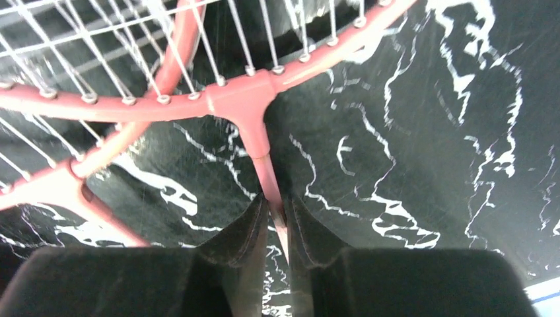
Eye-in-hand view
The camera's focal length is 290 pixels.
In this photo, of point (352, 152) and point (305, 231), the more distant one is point (352, 152).
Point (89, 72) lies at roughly 0.094m from the camera.
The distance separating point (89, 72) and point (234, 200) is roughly 0.085m.
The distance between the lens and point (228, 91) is 0.097m.
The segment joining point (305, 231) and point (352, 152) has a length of 0.062m.
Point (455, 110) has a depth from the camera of 0.131m.
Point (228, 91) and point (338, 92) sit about 0.045m from each other.
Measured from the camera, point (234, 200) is 0.151m away.
